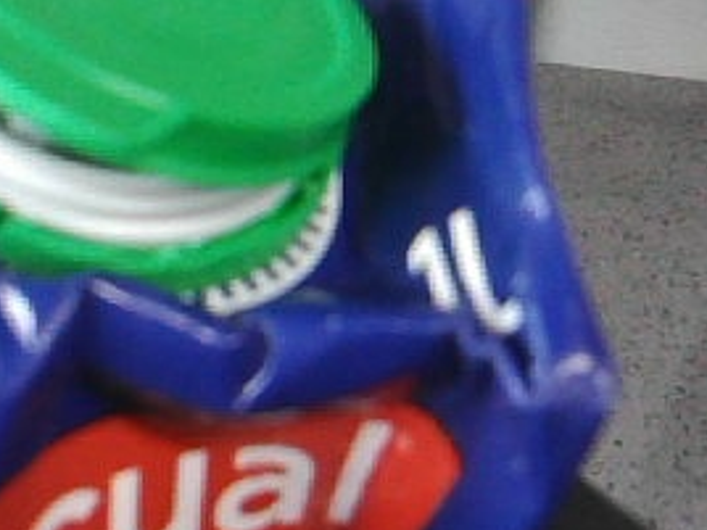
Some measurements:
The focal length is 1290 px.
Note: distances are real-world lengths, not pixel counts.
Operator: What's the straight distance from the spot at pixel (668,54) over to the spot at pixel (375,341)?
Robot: 0.482 m
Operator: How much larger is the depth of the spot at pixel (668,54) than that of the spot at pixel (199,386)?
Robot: 0.461 m
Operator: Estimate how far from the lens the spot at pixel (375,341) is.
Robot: 0.071 m
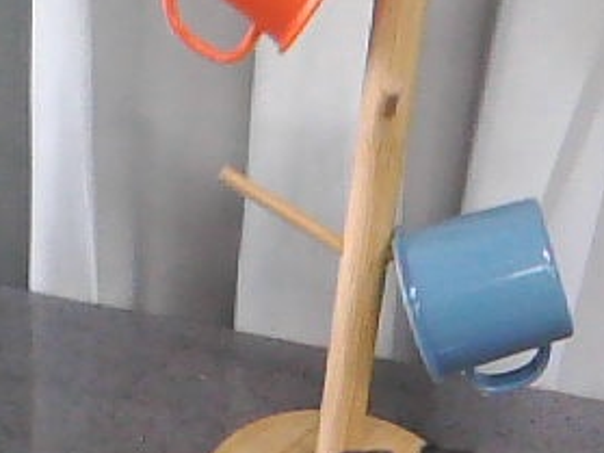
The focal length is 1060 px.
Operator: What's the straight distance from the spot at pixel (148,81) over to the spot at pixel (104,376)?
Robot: 0.177 m
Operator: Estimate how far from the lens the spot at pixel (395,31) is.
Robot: 0.417 m
